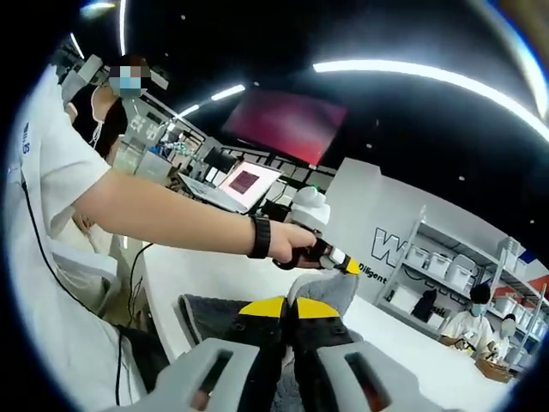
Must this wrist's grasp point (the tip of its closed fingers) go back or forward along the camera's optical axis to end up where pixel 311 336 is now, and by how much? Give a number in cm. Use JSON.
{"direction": "back", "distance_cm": 6.2}

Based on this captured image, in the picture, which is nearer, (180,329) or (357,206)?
(180,329)

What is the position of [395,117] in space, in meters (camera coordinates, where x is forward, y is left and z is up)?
(1.860, -1.523, 1.321)

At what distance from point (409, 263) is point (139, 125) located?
704.3 cm

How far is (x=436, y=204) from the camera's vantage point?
2178 mm

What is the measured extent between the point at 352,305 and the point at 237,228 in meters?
0.750

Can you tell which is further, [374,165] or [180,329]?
[374,165]

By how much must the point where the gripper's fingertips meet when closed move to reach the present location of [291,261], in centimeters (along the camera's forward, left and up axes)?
(18.1, -0.3, -2.6)

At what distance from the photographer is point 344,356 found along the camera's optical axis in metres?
0.049

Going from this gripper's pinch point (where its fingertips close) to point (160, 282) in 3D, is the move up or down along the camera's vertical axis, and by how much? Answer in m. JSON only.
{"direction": "down", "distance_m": 0.054}

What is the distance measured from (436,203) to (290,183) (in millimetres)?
3352

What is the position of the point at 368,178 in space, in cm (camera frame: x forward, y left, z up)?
(294.4, -152.5, 64.7)

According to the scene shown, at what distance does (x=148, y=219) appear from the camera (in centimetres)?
17.6

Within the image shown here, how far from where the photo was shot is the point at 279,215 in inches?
138.01

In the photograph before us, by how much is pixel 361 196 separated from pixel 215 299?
305.8 centimetres

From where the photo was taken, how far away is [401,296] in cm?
175.4

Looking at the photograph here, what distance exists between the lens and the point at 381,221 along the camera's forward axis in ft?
8.696

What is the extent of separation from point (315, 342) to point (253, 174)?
84.8 centimetres

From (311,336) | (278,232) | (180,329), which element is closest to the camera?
(311,336)

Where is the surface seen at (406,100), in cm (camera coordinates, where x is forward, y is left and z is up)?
(151.1, -151.1, 139.3)

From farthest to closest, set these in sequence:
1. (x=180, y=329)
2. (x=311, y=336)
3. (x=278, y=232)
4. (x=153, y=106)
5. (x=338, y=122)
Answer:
(x=153, y=106) > (x=338, y=122) > (x=278, y=232) > (x=180, y=329) > (x=311, y=336)

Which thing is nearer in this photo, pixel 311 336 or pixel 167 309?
pixel 311 336

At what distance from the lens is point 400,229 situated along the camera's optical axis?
2.438 m

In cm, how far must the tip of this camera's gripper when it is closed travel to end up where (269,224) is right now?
14.5

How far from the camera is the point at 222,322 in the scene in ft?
0.725

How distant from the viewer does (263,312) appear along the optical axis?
0.088 meters

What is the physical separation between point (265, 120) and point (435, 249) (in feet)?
9.097
